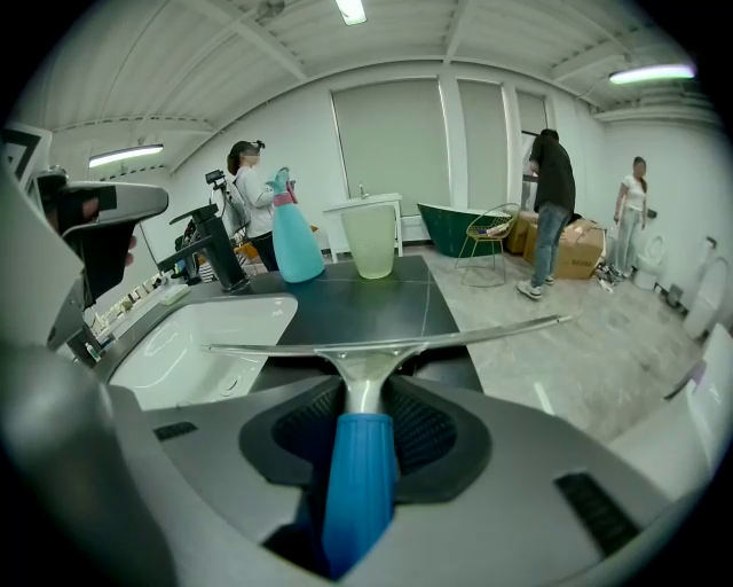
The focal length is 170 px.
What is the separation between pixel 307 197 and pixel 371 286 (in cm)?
269.2

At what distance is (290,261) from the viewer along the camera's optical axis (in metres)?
0.254

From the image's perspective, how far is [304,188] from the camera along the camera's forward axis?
2285mm

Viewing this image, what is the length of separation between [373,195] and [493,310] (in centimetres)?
205.2

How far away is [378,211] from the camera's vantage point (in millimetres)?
210

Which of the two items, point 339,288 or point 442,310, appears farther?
point 339,288

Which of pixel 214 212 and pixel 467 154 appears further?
pixel 467 154

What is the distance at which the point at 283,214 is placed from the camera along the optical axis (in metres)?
0.234

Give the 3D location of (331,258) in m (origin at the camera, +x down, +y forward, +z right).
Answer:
(-0.490, 2.494, -0.503)

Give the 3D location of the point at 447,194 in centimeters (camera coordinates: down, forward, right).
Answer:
(-138.5, 213.3, 116.0)

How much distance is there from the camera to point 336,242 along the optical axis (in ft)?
7.149

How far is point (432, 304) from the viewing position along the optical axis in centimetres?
18.6

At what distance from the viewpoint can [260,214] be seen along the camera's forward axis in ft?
3.527

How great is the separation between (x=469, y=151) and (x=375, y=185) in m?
1.396

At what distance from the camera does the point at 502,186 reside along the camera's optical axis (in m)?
1.883

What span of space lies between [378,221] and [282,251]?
151mm

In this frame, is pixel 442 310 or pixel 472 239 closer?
pixel 442 310

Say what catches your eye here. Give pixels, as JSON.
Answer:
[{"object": "handle", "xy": [357, 482]}]
